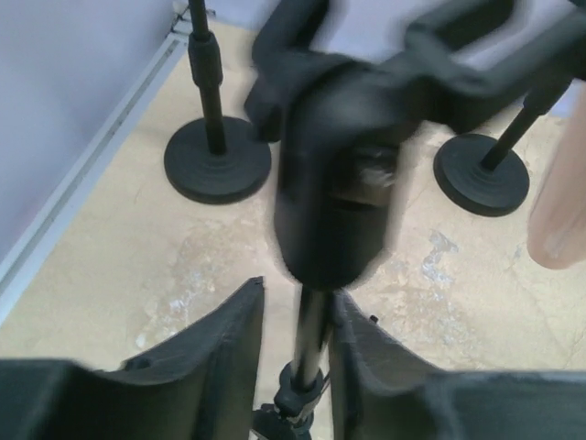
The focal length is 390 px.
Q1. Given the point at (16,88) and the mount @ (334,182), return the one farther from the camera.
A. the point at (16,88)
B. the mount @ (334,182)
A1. A

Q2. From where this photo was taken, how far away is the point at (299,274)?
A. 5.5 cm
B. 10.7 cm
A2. B

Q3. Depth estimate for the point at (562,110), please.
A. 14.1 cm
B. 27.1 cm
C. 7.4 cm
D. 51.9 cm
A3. D

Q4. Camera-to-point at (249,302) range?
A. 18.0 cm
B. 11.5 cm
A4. B

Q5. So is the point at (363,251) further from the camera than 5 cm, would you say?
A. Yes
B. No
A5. A

